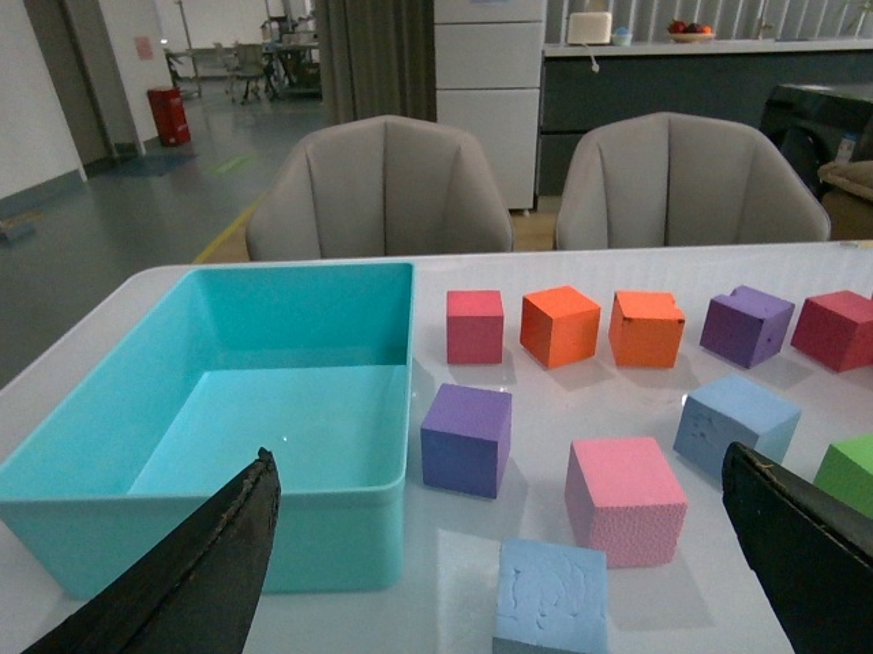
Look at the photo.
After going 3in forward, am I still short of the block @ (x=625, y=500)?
Yes
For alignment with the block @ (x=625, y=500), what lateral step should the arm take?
It comes to 10.9cm right.
